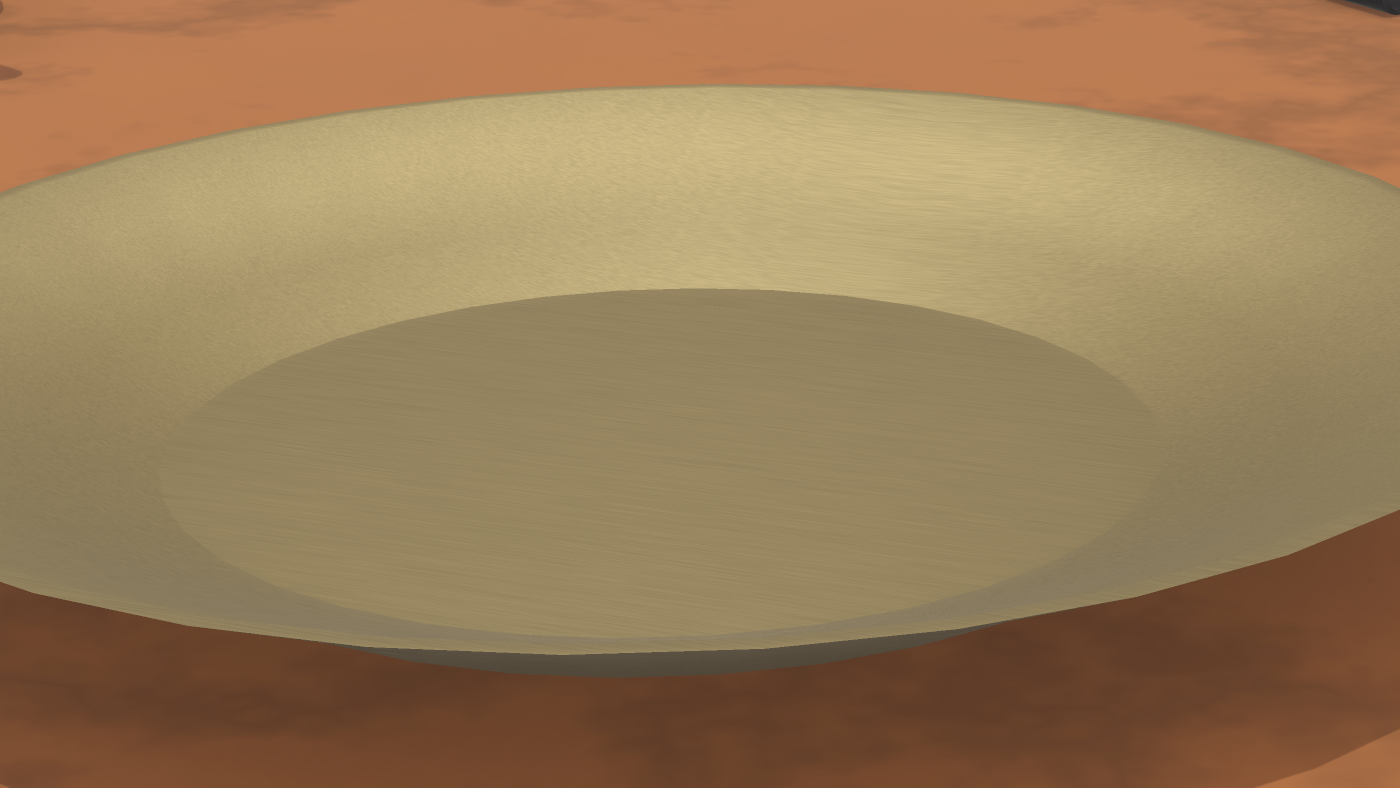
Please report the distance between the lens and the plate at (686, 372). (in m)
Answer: 0.517m from the camera.
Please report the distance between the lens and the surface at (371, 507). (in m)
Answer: 0.467m from the camera.
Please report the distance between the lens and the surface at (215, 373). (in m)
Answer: 0.519m from the camera.
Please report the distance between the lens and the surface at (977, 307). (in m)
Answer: 0.541m from the camera.
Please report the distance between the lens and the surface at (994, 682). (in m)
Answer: 0.417m from the camera.
